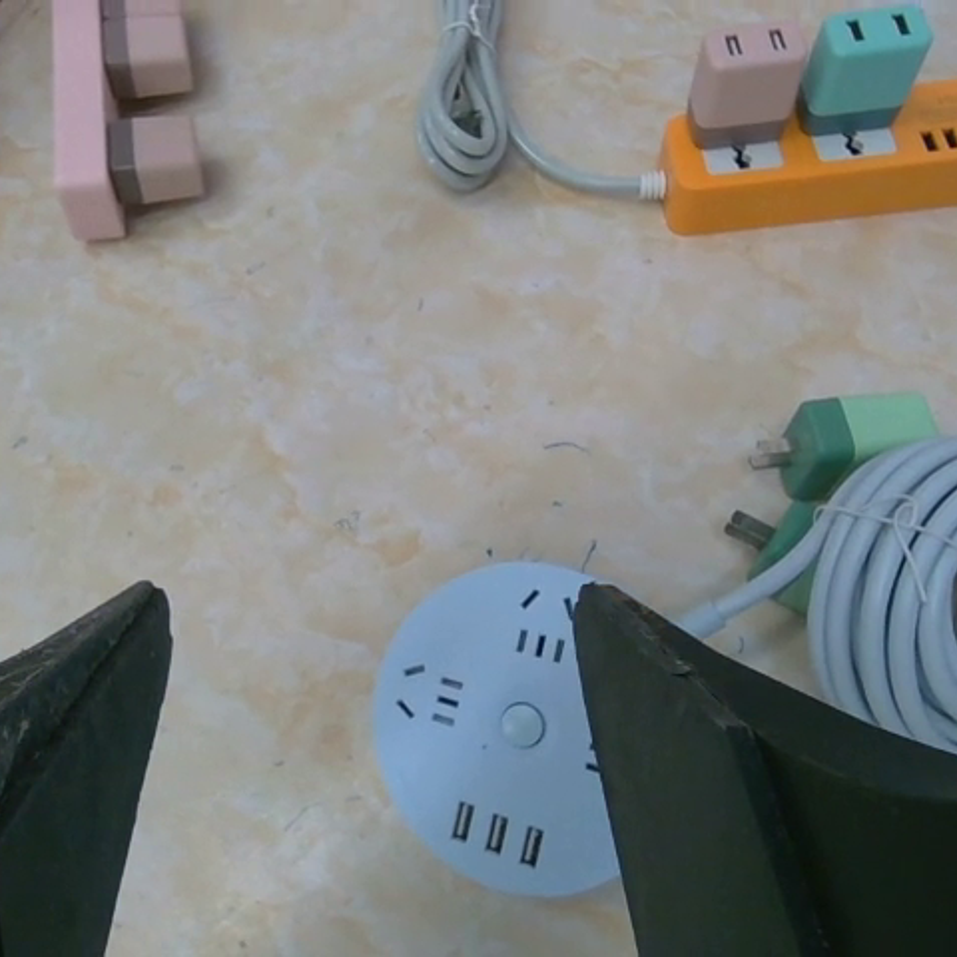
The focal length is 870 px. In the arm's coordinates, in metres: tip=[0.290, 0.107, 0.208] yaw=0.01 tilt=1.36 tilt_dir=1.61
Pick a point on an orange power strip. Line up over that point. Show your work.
Orange power strip: pixel (956, 148)
Going straight down, the gripper lands at: (440, 767)
Gap right in the image ≈ 0.237 m
Gap up in the image ≈ 0.261 m
Image right, in the arm's axes = (cos(yaw), sin(yaw)) = (cos(0.01), sin(0.01)) = (1.000, 0.010)
Image up, in the arm's axes = (-sin(yaw), cos(yaw)) = (-0.010, 1.000)
Move = gap right · image right + gap up · image up = 0.237 · (1.000, 0.010) + 0.261 · (-0.010, 1.000) = (0.234, 0.263) m
Goal = tip + move = (0.290, 0.107) + (0.234, 0.263) = (0.524, 0.370) m
Length of the move = √(0.234² + 0.263²) = 0.352 m
Lined up before moving (within 0.02 m)? 0.352 ≥ 0.02, so no
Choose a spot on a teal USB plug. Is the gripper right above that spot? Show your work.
Teal USB plug: pixel (874, 40)
Going straight down, the gripper lands at: (440, 767)
Gap right in the image ≈ 0.188 m
Gap up in the image ≈ 0.275 m
Image right, in the arm's axes = (cos(yaw), sin(yaw)) = (cos(0.01), sin(0.01)) = (1.000, 0.010)
Image up, in the arm's axes = (-sin(yaw), cos(yaw)) = (-0.010, 1.000)
Move = gap right · image right + gap up · image up = 0.188 · (1.000, 0.010) + 0.275 · (-0.010, 1.000) = (0.185, 0.277) m
Goal = tip + move = (0.290, 0.107) + (0.185, 0.277) = (0.475, 0.384) m
Length of the move = √(0.185² + 0.277²) = 0.333 m
Lined up (within 0.02 m)? 0.333 ≥ 0.02, so no
